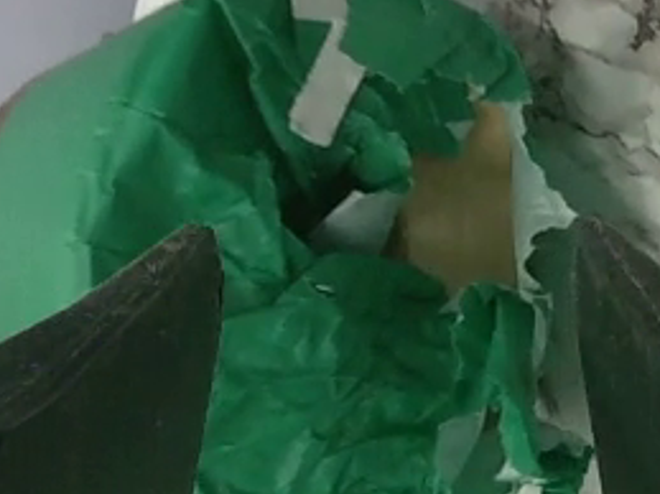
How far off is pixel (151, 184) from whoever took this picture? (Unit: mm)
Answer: Approximately 181 millimeters
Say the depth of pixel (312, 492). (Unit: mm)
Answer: Approximately 186 millimeters
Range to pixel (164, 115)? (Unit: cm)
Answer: Approximately 18.0 centimeters
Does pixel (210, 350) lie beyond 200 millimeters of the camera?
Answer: No
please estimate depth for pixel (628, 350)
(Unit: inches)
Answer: Approximately 4.0 inches
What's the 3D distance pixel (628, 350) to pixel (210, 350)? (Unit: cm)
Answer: Approximately 6.3 centimeters
